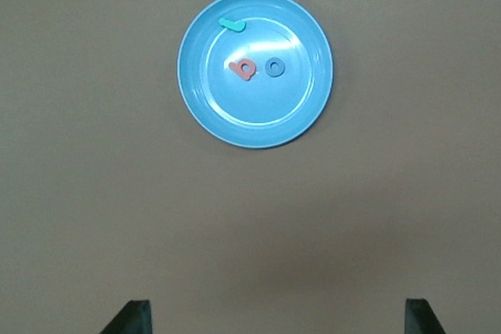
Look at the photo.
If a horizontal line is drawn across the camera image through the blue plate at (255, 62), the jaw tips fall below it.
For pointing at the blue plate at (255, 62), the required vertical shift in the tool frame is up.
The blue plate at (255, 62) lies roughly 43.8 cm from the fingertips.
